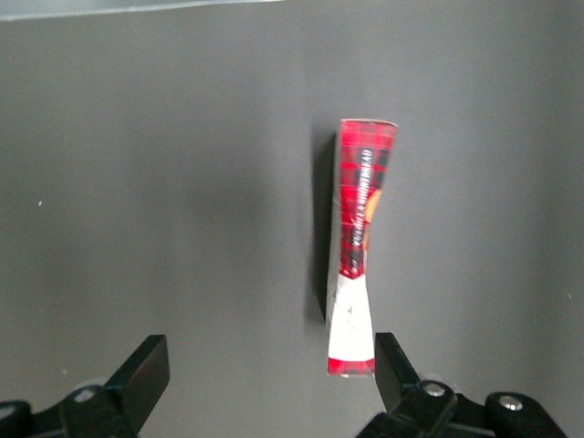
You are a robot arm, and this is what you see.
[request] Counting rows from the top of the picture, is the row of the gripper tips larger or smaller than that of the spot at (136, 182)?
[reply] larger
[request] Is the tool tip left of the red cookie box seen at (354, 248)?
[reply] yep
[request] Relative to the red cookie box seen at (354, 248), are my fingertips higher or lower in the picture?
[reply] lower
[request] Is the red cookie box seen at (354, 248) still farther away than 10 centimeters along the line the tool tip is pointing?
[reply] yep
